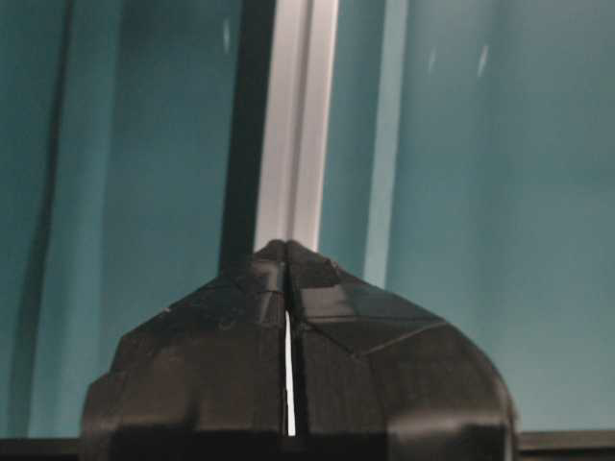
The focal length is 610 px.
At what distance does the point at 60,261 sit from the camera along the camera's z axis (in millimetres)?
338

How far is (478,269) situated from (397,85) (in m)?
0.112

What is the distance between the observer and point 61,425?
33.3 cm

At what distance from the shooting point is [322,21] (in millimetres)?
297

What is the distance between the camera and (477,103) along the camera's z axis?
1.130 feet

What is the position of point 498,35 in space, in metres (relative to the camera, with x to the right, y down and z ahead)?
(0.115, -0.109, 0.348)

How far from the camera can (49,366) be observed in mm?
336

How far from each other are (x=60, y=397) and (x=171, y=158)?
144 mm

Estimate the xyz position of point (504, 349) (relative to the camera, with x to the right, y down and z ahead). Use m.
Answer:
(0.114, 0.067, 0.334)

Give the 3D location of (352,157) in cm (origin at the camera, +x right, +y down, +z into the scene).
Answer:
(3.1, -3.8, 34.1)

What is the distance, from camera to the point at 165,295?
0.336 metres

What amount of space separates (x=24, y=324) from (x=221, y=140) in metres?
0.151

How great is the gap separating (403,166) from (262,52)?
0.103 meters

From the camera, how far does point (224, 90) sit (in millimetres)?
346

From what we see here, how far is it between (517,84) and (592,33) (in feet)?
0.180

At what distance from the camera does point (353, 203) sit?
0.339 metres

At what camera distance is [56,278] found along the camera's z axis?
33.8cm

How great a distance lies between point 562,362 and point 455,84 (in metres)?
0.165
